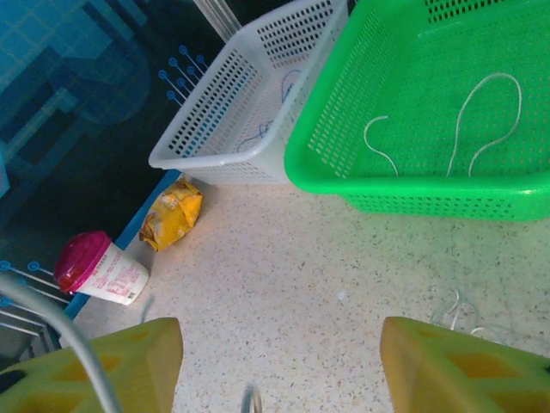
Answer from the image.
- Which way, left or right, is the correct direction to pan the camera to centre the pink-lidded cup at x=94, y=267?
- left
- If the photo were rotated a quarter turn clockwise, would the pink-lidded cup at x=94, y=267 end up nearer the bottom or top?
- top
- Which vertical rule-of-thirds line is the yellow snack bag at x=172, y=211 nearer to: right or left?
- left
